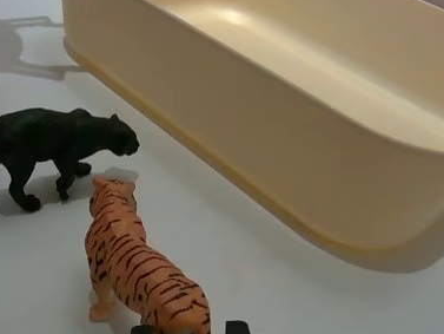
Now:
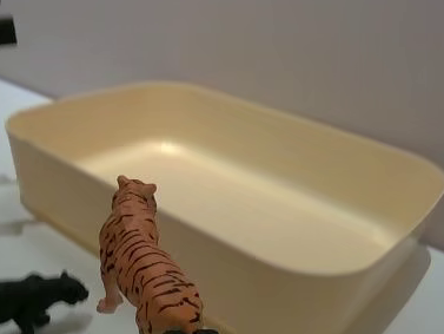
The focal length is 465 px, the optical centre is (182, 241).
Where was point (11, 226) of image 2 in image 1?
[52, 69]
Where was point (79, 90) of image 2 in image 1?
out of view
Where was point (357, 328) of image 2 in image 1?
[431, 235]
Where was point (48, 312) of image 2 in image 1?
[90, 161]
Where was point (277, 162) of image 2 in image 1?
[359, 44]
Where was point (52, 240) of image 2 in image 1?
[97, 91]
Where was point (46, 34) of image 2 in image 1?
out of view
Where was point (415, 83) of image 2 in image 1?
out of view
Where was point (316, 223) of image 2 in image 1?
[392, 120]
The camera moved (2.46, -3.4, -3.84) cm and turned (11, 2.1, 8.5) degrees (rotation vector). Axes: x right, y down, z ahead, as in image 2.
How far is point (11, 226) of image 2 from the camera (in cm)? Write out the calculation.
Same point in image 1: (52, 69)
Lens distortion: small
Without the rotation = (52, 69) rotated by (-11, -2.1, -8.5) degrees = (23, 184)
Parallax in y = 184 - 226 = -42 px
Pixels from centre = 184 - 241 = -57 px
Depth = (focal length × move down - pixels from centre × move ahead) / parallax = (465 × (-3.4) - (-57) × (-3.84)) / (-42) = (-1581 - 218.88) / (-42) = -1799.88 / (-42) = 42.9 cm
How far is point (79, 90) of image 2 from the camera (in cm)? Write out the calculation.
Same point in image 1: out of view, so can't triangulate
Depth ≈ 69.3 cm
